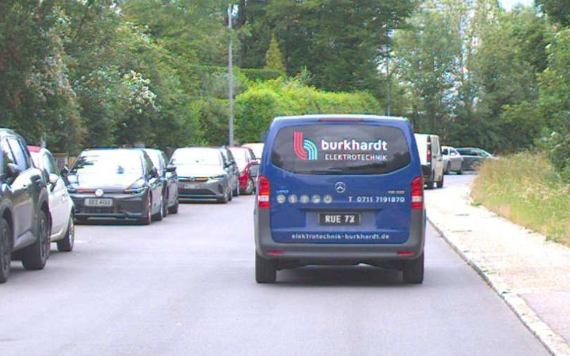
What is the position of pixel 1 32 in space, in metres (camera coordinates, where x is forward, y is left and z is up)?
(49.99, 5.83, 2.97)

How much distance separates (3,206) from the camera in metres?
26.4

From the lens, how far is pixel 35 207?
2722 cm

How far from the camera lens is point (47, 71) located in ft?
162

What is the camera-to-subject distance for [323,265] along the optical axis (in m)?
25.8

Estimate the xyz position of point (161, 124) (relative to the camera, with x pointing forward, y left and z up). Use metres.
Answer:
(76.44, 3.90, 1.69)

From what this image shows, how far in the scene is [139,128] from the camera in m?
76.0

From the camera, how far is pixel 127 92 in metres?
66.8

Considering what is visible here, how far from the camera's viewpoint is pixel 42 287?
26372mm

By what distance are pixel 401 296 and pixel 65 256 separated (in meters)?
6.14

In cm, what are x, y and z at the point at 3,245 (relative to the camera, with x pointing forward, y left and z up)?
(2623, 304, -73)

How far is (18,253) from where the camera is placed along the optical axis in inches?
1045

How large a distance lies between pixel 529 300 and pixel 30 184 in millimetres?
6690

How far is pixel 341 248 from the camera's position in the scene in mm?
25435
